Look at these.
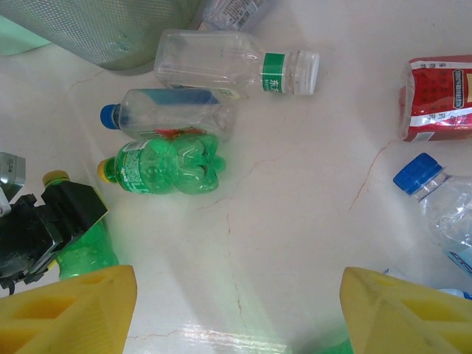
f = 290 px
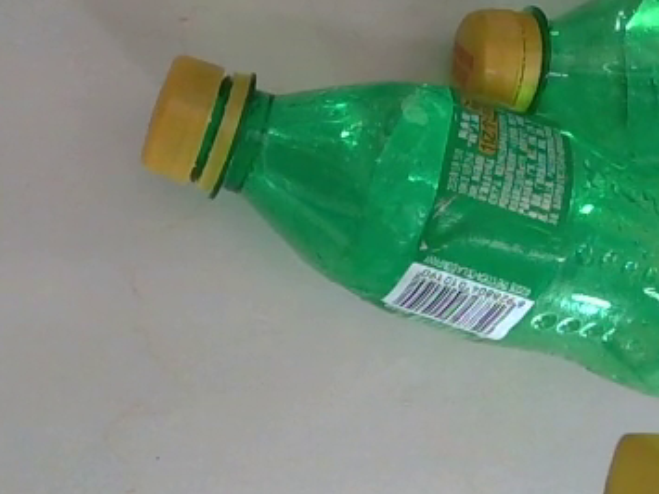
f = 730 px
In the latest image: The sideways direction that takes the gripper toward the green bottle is right.
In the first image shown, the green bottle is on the left.
